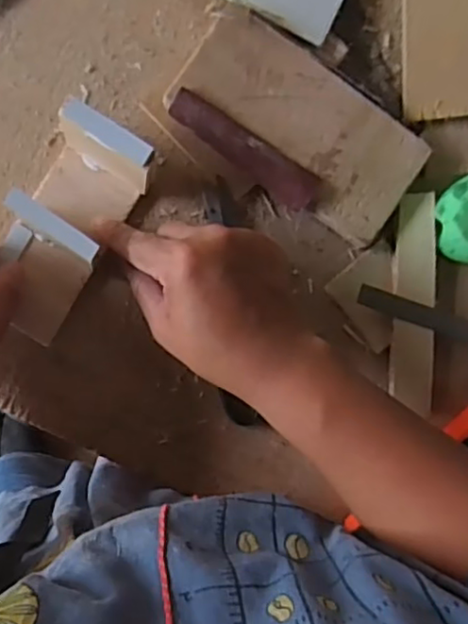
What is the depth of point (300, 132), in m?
0.368
